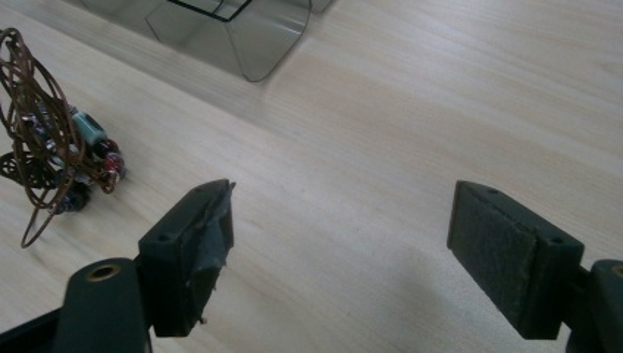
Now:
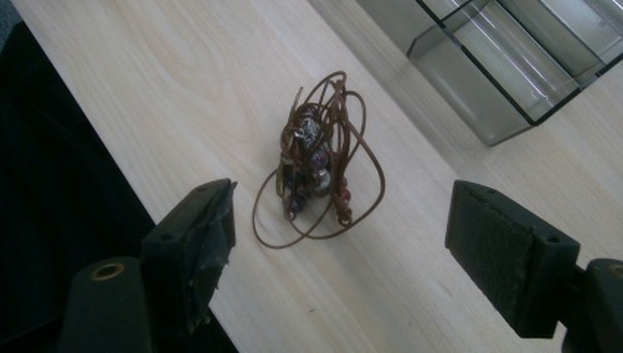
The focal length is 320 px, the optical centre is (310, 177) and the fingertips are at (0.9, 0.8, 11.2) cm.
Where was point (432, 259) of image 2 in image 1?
[239, 203]
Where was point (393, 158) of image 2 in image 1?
[175, 128]
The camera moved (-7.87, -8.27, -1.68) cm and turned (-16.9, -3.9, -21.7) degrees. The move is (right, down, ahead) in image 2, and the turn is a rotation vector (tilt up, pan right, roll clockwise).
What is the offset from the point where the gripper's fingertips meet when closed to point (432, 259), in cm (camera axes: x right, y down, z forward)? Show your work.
Same point in image 1: (239, 203)
Lens distortion: small
With the camera's turn undone = (239, 203) rotated by (16.9, 3.9, 21.7) degrees = (273, 85)
Shift in y = 85 - 259 = -174 px
Pixels from centre = 85 - 177 = -92 px
Depth = (focal length × move down - pixels from centre × move ahead) / shift = (320 × (-8.27) - (-92) × (-1.68)) / (-174) = (-2646.4 - 154.56) / (-174) = -2800.96 / (-174) = 16.1 cm
Right of the camera = (x - centre x) × depth / focal length = (432 - 310) × 16.1 / 320 = 6.1 cm
Down from the camera = (y - centre y) × depth / focal length = (259 - 177) × 16.1 / 320 = 4.1 cm
Offset = (right, down, depth) - fingertips = (6.1, 4.1, 16.1) - (0.9, 0.8, 11.2) = (5.2, 3.3, 4.9) cm
Between the fingers? no
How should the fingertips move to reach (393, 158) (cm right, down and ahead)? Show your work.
Same point in image 1: (175, 128)
Lens distortion: small
With the camera's turn undone = (175, 128) rotated by (16.9, 3.9, 21.7) degrees = (234, -21)
Shift in y = -21 - 158 = -179 px
Pixels from centre = -21 - 177 = -198 px
Depth = (focal length × move down - pixels from centre × move ahead) / shift = (320 × (-8.27) - (-198) × (-1.68)) / (-179) = (-2646.4 - 332.64) / (-179) = -2979.04 / (-179) = 16.6 cm
Right of the camera = (x - centre x) × depth / focal length = (393 - 310) × 16.6 / 320 = 4.3 cm
Down from the camera = (y - centre y) × depth / focal length = (158 - 177) × 16.6 / 320 = -1.0 cm
Offset = (right, down, depth) - fingertips = (4.3, -1.0, 16.6) - (0.9, 0.8, 11.2) = (3.4, -1.8, 5.4) cm
Between the fingers? no
